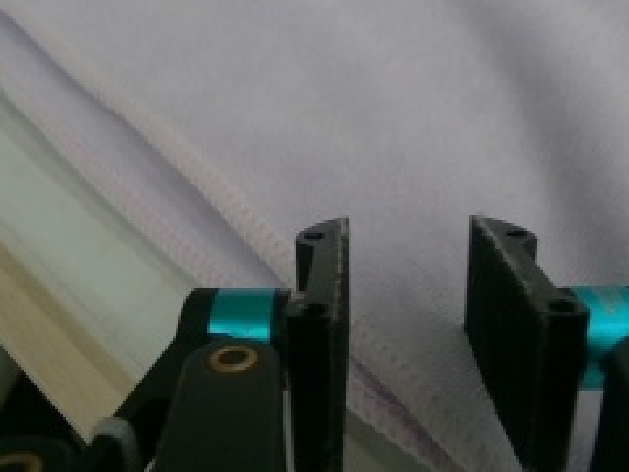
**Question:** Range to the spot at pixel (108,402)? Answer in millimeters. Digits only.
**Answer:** 130

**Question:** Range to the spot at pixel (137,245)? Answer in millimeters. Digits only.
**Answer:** 150

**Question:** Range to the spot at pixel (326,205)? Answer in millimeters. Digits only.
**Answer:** 141

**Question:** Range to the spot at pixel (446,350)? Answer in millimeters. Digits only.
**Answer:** 108

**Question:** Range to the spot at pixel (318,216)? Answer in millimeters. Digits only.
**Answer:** 140

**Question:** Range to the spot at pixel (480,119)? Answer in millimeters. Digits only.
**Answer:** 152

